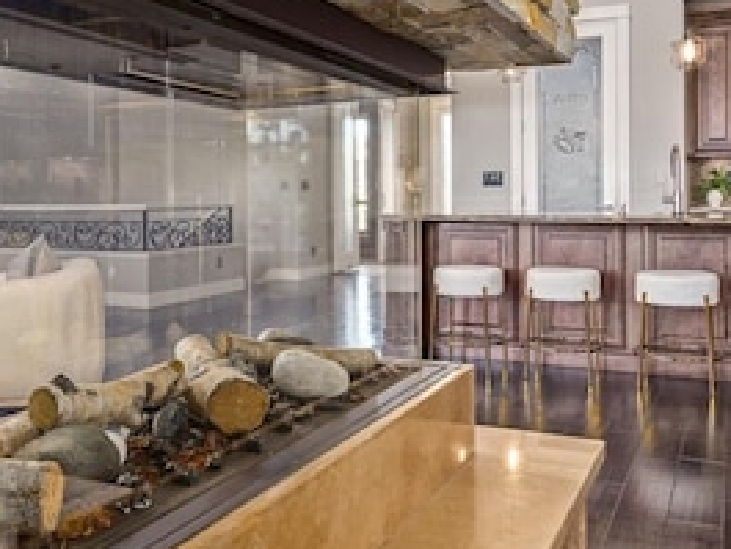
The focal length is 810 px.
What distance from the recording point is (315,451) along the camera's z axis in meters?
1.20

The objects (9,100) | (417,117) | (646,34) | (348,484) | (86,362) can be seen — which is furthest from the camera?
(646,34)

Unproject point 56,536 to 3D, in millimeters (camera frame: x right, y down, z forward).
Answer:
(-307, 256, 809)

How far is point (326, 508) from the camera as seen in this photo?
1.16 meters

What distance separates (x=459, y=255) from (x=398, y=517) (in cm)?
442

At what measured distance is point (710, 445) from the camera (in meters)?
4.03

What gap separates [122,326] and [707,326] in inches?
188

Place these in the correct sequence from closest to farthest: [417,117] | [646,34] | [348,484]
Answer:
[348,484], [417,117], [646,34]

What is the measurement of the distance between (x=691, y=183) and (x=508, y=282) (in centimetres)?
237

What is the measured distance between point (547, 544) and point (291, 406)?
47 cm

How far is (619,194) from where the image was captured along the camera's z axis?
695cm

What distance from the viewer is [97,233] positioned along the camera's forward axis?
0.99 meters

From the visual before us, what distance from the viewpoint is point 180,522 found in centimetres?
91

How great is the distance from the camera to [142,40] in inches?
40.7

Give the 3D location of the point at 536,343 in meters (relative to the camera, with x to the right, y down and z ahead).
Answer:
(1.11, 0.43, 5.66)

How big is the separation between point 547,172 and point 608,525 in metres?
4.54

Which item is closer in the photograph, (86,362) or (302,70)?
(86,362)

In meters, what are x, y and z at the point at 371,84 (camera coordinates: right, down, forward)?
(0.01, -0.42, 1.77)

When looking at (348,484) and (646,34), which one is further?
(646,34)

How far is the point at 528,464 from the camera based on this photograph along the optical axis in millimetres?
1835

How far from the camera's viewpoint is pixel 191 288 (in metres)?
1.27

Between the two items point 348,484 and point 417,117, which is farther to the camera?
point 417,117

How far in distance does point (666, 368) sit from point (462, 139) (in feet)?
9.17
